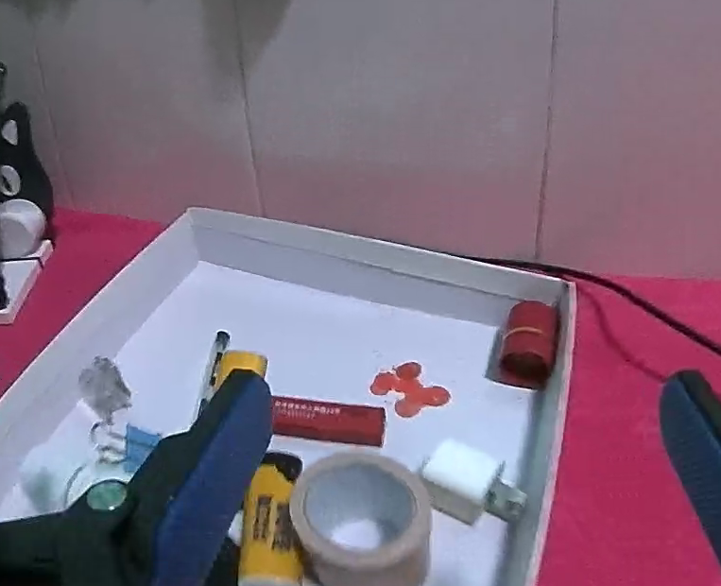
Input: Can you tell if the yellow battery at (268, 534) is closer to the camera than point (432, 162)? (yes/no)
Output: Yes.
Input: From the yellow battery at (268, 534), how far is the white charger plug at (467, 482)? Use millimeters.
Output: 83 millimeters.
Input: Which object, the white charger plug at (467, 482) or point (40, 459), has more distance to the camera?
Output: Point (40, 459).
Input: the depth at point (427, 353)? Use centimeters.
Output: 32.4 centimeters.
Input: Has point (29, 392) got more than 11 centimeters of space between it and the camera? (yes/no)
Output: Yes.
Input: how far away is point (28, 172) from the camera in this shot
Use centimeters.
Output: 39.3 centimeters.
